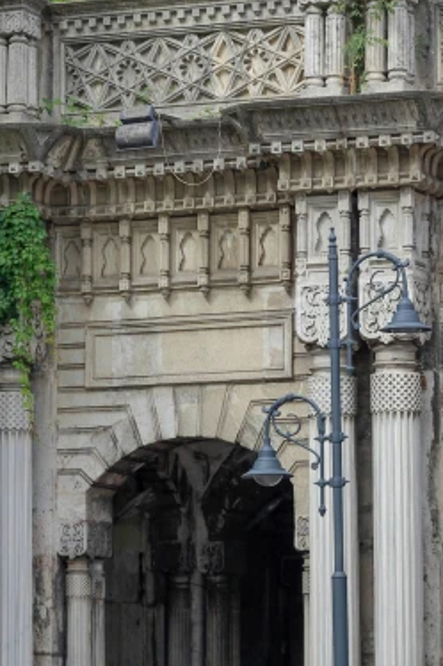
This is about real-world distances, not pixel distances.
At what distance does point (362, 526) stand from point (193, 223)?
3092 mm

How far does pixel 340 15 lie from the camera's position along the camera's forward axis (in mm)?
21069

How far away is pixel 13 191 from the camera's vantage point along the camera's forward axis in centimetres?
2214

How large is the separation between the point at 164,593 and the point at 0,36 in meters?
6.24

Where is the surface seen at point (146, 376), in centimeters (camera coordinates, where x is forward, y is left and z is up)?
(2199, 66, -38)

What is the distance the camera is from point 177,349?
2189cm

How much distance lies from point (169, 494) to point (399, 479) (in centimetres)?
508

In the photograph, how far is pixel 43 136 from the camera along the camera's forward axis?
21.6 metres

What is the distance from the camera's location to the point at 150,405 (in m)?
22.0

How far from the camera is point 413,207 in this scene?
20.8 meters

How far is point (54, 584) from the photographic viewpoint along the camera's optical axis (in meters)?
22.2

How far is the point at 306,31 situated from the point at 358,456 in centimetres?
361

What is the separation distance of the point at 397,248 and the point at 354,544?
2.47 m

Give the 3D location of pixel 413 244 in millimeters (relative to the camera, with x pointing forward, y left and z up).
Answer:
(20753, -1585, 727)

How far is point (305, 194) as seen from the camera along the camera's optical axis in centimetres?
2113

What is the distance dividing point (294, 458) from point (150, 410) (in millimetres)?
1451

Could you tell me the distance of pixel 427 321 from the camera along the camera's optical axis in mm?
20886

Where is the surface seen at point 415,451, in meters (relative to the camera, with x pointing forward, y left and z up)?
(20.59, -1.59, -0.97)
